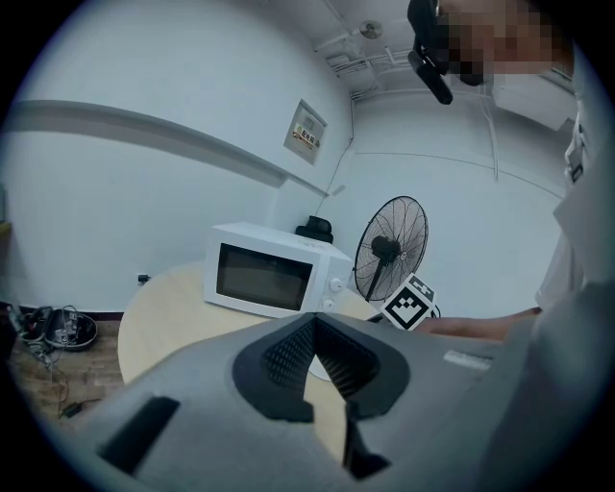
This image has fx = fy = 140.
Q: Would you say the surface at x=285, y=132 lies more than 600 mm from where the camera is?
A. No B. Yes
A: B. Yes
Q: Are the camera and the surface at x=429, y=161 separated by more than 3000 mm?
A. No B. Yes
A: A. No
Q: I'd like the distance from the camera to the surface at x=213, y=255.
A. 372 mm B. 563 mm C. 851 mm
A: A. 372 mm
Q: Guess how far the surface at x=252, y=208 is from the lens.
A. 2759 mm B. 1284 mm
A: B. 1284 mm
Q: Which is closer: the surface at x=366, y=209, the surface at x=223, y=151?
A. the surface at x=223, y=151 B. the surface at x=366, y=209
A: A. the surface at x=223, y=151
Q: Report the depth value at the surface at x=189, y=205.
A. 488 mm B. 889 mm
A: B. 889 mm
